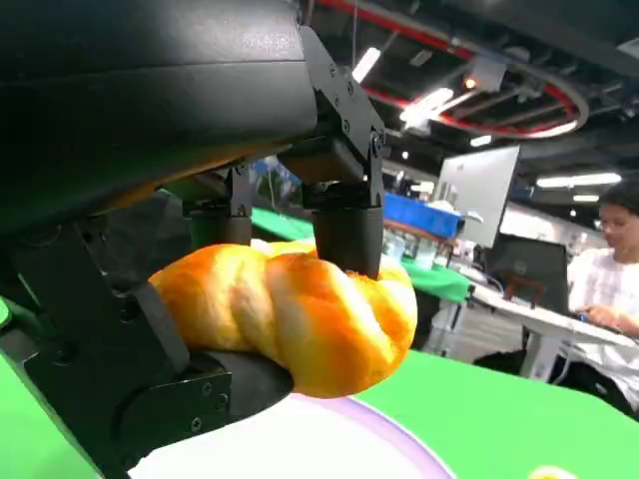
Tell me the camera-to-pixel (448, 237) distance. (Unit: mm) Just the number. 1086
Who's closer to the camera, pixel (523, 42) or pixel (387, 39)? pixel (523, 42)
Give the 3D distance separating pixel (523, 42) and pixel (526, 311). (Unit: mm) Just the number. 3795
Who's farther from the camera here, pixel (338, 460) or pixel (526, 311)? pixel (526, 311)
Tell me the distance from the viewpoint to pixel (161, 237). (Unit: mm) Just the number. 931
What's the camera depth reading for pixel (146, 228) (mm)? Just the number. 917
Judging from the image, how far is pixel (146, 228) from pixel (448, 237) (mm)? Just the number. 778
